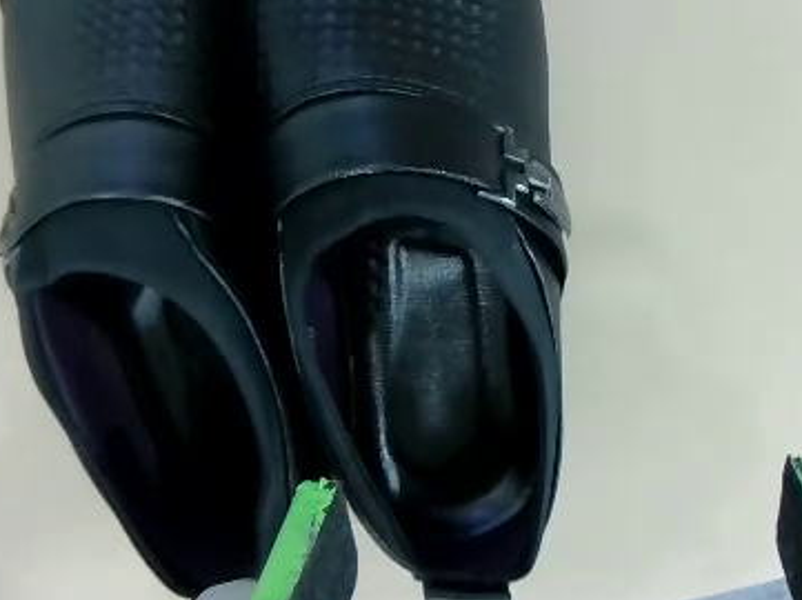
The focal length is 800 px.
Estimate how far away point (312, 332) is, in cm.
18.9
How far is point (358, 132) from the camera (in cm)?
17.9
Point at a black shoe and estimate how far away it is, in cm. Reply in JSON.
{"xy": [394, 1], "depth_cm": 20.0}
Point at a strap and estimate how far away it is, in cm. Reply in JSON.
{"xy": [338, 136], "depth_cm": 17.8}
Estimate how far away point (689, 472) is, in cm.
31.0
